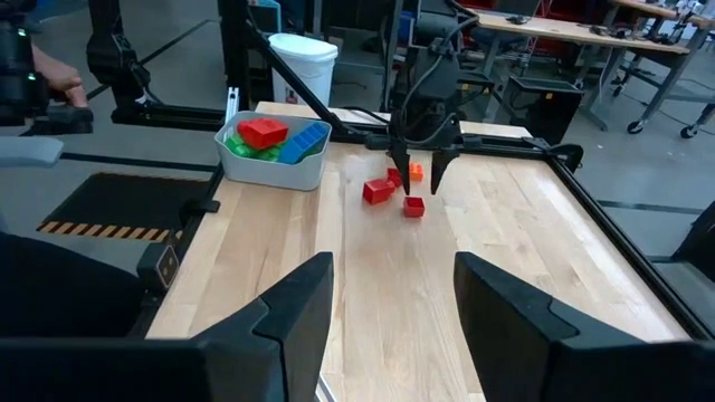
Printed on a clear overhead transparency and flipped over, which side of the red block at (264, 132) would the small orange block at (420, 176) show up on, left or right?
Answer:
left
If the photo is flipped horizontally, on which side of the red block at (264, 132) would the small orange block at (420, 176) appear: right or left?
Answer:
left
